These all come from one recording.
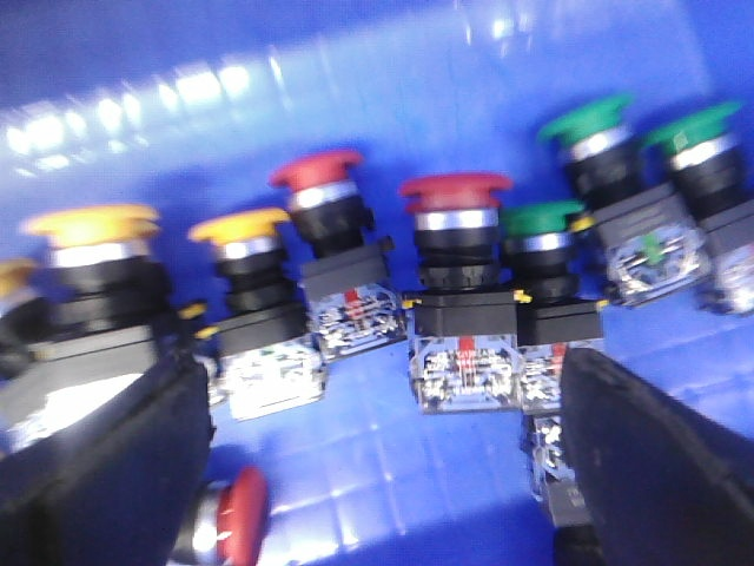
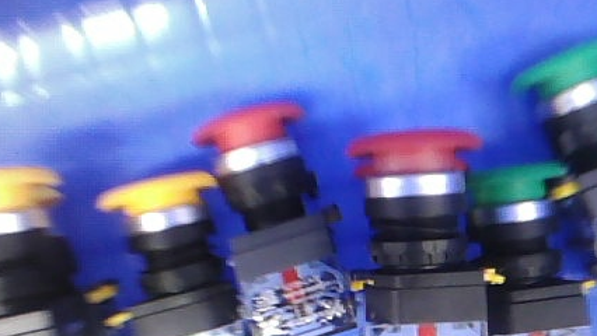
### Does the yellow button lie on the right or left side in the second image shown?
left

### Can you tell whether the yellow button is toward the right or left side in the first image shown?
left

